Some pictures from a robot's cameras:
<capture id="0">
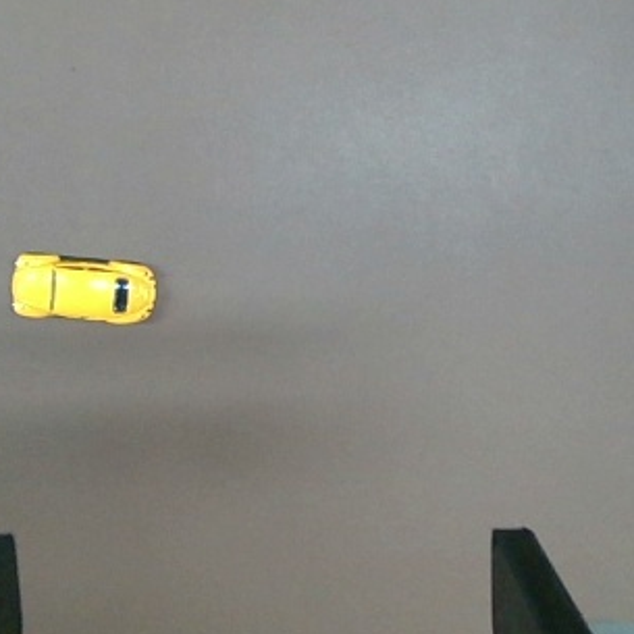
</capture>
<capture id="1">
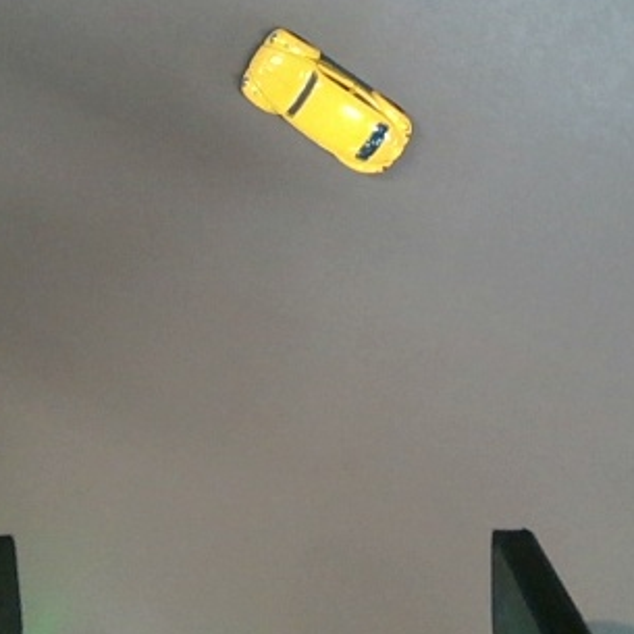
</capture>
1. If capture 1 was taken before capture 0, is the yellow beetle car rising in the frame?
no
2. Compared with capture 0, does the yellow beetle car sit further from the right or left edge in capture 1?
left
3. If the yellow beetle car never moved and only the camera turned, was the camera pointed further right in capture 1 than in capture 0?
no
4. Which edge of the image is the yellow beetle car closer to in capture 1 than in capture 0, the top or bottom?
top
